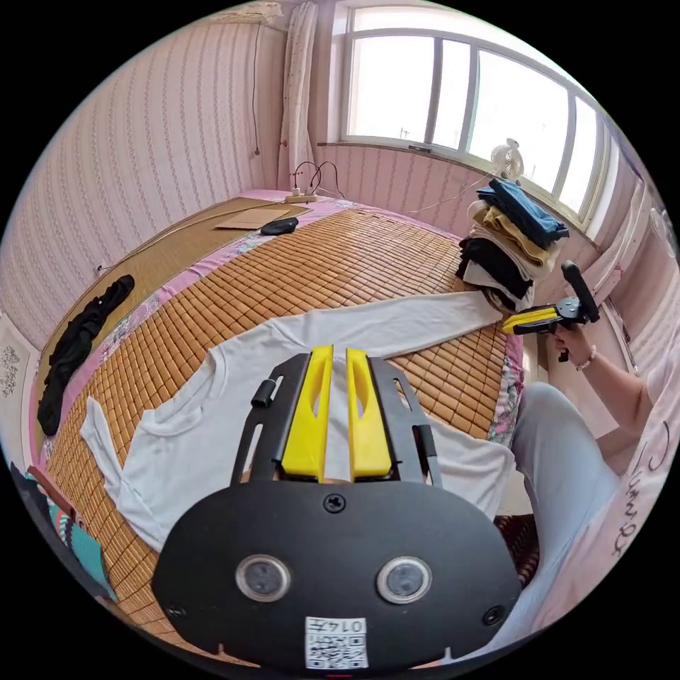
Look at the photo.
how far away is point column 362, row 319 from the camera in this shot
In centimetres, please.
45.9 centimetres
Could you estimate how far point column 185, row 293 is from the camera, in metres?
0.520 metres
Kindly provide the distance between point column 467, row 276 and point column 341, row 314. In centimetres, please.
46.1 centimetres
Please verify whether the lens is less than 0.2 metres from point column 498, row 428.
no
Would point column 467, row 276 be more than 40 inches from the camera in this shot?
no
